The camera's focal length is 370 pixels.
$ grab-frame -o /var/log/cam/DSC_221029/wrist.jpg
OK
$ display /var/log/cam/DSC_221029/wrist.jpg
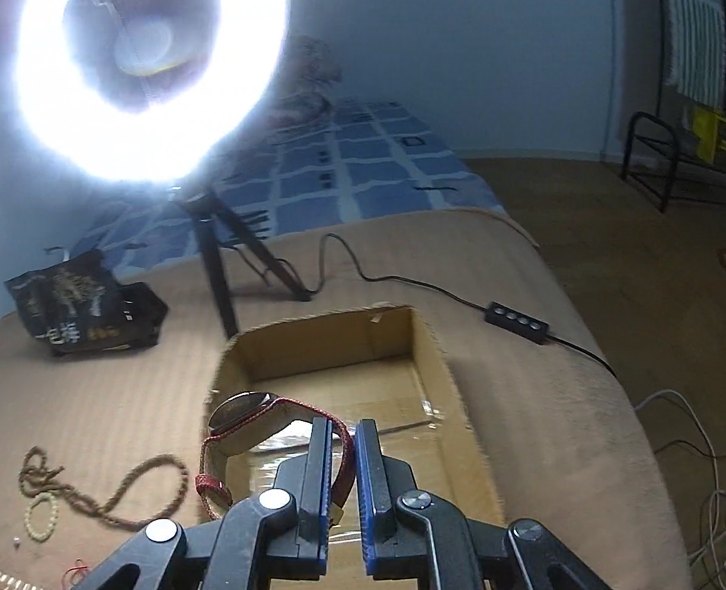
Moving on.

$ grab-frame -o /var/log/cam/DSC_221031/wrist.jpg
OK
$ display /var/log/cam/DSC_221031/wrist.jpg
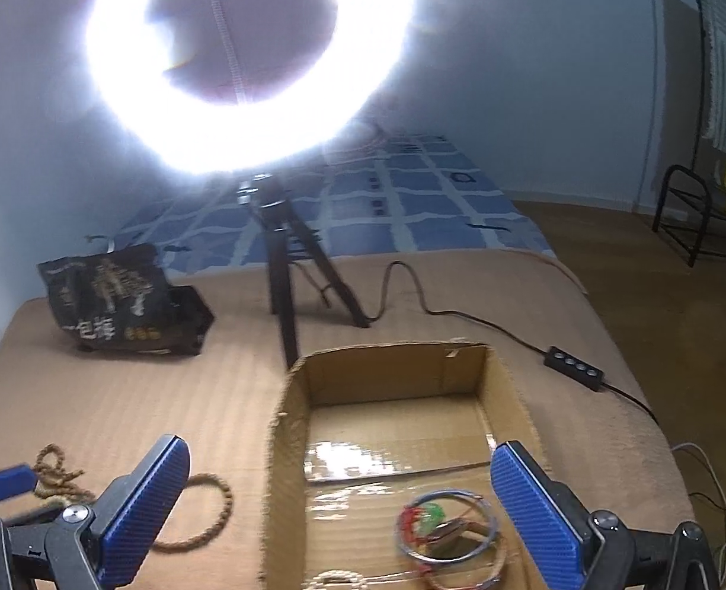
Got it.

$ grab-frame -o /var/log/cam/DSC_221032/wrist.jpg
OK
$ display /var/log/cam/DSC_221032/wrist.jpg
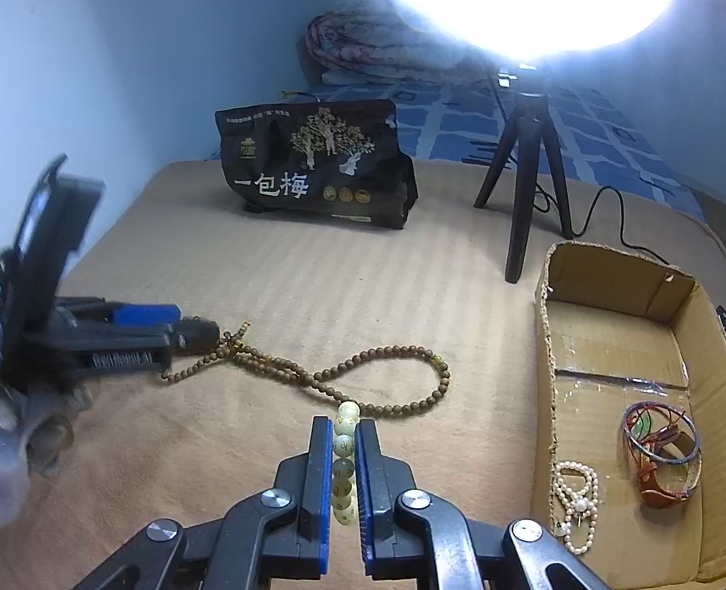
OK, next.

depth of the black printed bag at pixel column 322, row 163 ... 382 millimetres.
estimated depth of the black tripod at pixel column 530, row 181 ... 301 millimetres.
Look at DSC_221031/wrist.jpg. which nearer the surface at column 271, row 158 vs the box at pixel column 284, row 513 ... The box at pixel column 284, row 513.
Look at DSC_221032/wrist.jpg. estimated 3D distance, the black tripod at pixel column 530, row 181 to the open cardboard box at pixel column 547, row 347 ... 174 millimetres.
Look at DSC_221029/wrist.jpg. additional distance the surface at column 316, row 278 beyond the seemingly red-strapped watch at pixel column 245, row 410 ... 329 millimetres.
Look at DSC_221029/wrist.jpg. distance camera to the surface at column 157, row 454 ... 281 millimetres.
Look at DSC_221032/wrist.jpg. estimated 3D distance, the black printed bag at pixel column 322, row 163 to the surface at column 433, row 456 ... 311 millimetres.
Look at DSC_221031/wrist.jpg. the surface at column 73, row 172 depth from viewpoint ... 647 millimetres.
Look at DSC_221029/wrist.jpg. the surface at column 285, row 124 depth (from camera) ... 981 millimetres.
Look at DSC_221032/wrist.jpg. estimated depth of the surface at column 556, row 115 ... 746 millimetres.
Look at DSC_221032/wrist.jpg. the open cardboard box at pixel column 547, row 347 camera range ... 201 millimetres.
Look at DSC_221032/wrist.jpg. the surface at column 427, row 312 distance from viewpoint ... 312 millimetres.
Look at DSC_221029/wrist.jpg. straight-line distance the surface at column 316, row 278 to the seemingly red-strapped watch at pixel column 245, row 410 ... 335 millimetres.
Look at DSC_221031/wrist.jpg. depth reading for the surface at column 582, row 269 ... 1122 millimetres.
